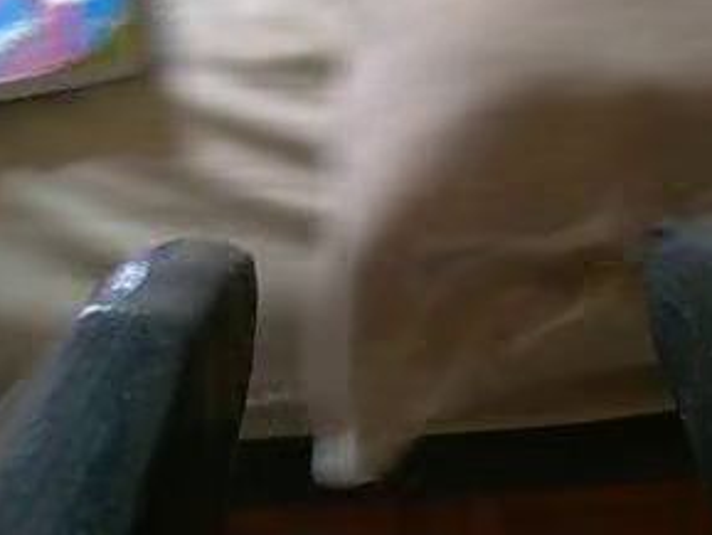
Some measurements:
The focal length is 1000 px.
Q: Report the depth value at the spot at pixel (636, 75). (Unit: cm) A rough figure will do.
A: 18
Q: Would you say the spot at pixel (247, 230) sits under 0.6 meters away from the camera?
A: yes
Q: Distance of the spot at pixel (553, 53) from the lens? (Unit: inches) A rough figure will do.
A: 7
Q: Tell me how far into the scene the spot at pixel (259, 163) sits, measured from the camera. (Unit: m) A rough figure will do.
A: 0.28
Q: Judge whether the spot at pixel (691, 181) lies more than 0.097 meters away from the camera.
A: yes
